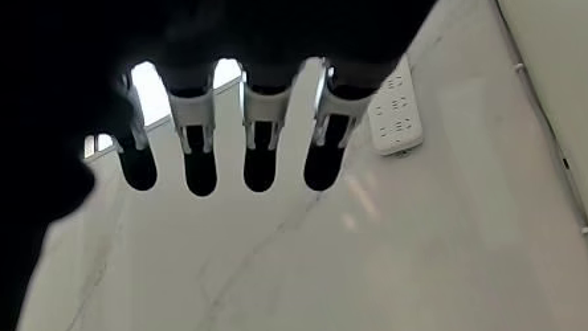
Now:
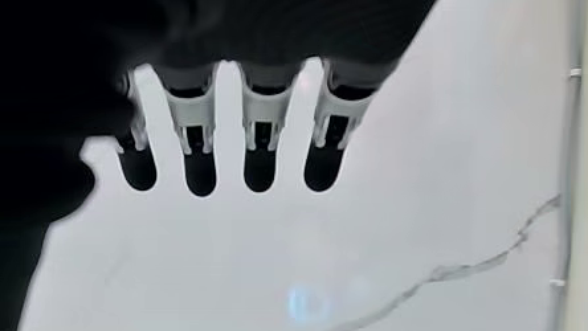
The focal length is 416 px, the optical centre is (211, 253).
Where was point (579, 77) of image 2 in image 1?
out of view
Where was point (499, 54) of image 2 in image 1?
[516, 225]
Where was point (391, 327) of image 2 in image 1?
out of view
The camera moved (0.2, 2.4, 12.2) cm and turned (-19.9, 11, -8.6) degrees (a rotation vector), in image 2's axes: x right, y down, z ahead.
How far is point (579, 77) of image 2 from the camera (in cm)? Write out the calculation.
In image 1: out of view, so can't triangulate
Depth ~ 37.9 cm
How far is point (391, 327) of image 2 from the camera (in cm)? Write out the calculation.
In image 1: out of view, so can't triangulate
Depth ~ 43.2 cm
